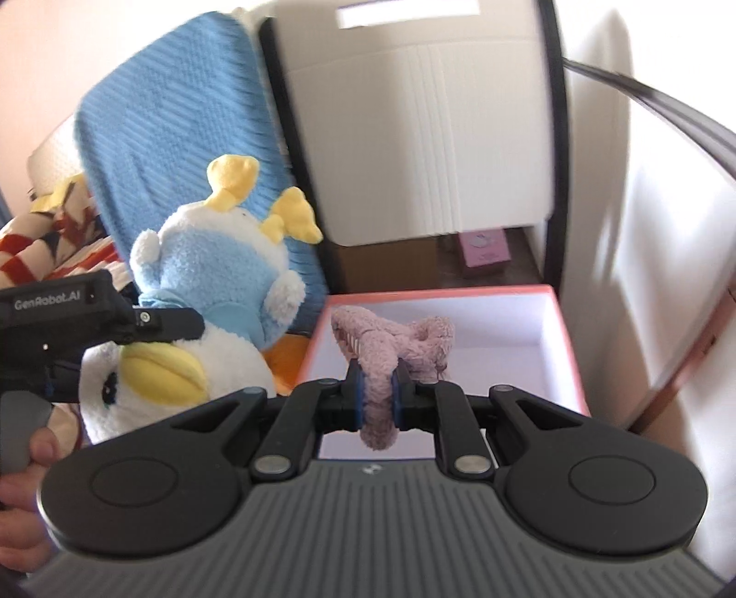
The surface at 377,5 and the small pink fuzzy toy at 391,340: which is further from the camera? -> The surface at 377,5, it's more distant.
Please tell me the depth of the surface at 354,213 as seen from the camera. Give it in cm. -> It's 40.0 cm away.
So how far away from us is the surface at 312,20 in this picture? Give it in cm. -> I'd estimate 25.5 cm.
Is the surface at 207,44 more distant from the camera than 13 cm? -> yes
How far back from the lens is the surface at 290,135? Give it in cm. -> About 34.6 cm from the camera.
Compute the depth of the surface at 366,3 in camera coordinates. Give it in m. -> I'd say 0.244 m.
